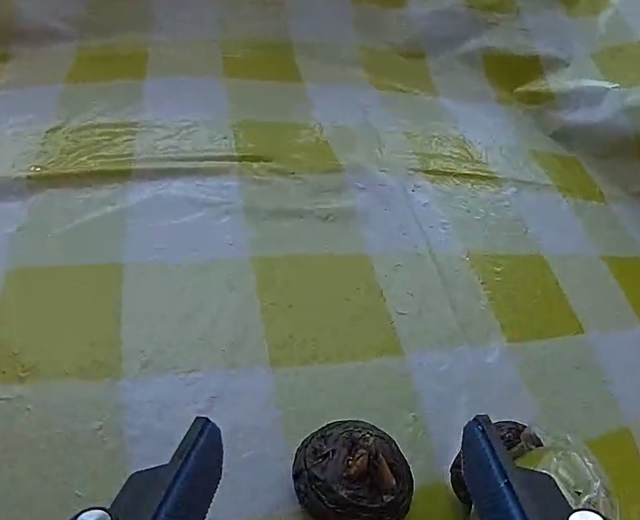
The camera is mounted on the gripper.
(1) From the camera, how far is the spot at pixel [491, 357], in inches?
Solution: 8 inches
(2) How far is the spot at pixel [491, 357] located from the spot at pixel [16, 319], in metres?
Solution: 0.21 metres
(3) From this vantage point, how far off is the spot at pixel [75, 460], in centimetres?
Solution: 14 centimetres
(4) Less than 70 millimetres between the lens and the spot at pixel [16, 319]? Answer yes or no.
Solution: no
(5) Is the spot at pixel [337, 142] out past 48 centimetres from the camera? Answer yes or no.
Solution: no
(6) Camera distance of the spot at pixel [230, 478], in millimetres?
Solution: 151 millimetres
